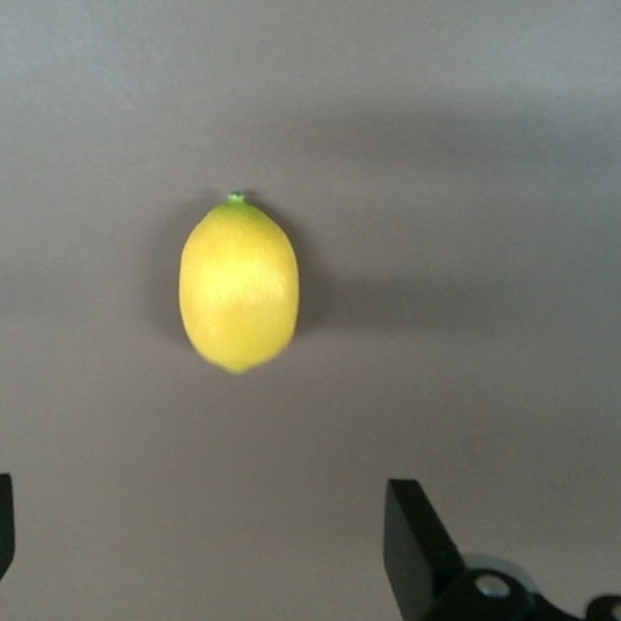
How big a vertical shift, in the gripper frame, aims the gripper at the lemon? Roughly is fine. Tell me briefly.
You need 5 cm up.
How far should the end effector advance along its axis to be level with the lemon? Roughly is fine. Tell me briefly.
About 15 cm along the axis.
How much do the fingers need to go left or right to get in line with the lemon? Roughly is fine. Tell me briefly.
Approximately 1 cm to the right.
